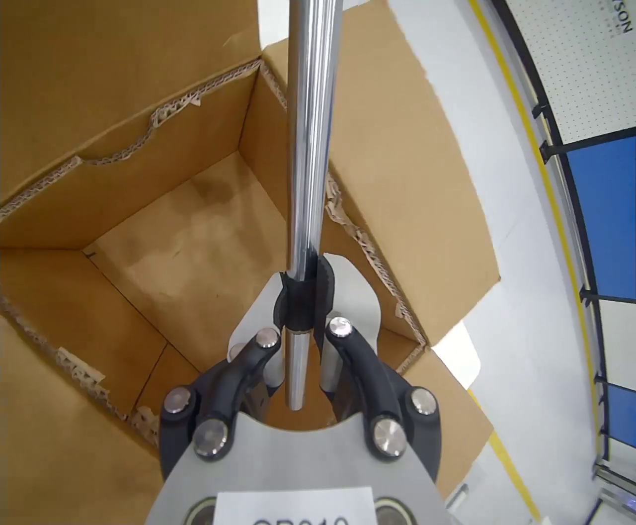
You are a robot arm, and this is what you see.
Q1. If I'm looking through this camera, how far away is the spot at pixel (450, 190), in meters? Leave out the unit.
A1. 0.231

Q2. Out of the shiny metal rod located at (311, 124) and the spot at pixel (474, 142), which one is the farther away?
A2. spot at pixel (474, 142)

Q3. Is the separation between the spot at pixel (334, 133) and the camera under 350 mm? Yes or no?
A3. yes

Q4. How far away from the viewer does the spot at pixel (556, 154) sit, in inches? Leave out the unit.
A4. 67.3

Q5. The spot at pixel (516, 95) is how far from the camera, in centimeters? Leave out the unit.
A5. 160.2

